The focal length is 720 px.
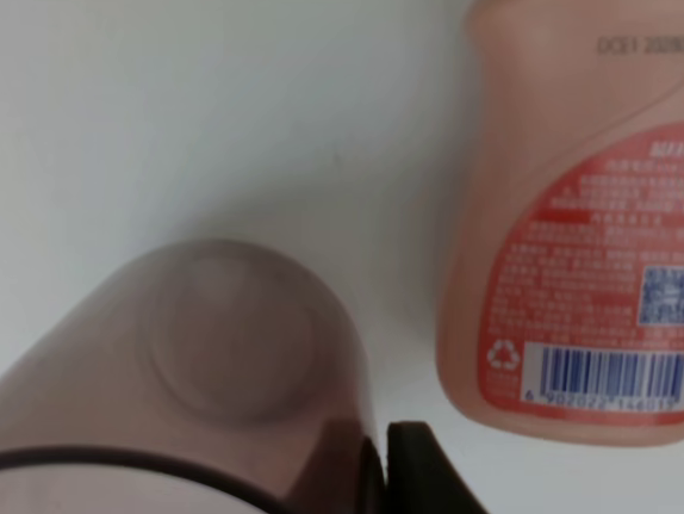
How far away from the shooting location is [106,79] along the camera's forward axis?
16.3 cm

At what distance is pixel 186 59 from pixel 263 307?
2.30 inches

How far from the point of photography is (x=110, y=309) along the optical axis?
178 mm

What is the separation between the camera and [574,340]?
0.13 metres

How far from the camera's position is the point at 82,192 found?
0.17 metres

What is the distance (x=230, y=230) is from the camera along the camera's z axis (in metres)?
0.17

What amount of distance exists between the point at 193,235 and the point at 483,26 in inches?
3.17

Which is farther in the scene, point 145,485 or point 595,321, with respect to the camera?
point 145,485

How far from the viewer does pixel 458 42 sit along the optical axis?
14.9 centimetres

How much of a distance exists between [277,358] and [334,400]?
17 mm

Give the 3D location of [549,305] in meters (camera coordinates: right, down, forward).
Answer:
(0.038, 0.009, 0.130)

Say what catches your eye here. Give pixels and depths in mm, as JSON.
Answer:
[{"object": "translucent mauve cup", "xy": [228, 350], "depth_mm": 179}, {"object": "pink bottle", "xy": [585, 242], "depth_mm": 126}]

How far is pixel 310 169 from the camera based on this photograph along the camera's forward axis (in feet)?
0.53

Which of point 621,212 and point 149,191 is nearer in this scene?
point 621,212

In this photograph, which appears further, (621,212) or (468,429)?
(468,429)

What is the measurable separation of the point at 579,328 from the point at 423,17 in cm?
7.0

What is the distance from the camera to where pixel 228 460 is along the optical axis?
0.18 m

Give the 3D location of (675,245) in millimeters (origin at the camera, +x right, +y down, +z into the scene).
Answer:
(57, -2, 124)
